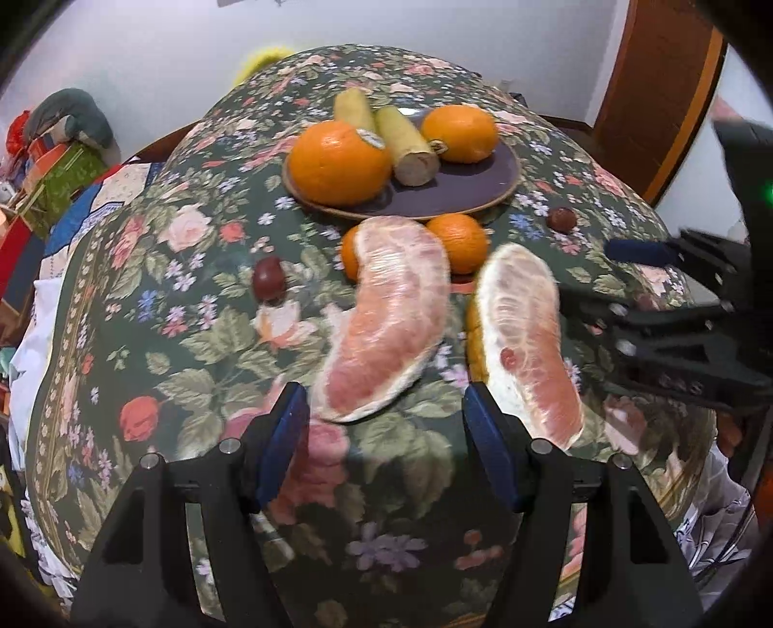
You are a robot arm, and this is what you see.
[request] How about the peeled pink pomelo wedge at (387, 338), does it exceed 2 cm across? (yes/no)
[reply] Yes.
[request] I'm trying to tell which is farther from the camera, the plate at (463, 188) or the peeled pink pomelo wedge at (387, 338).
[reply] The plate.
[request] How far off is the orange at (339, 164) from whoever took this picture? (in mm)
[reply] 154 mm.
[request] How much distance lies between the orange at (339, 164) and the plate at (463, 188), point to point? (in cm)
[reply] 9.8 cm.
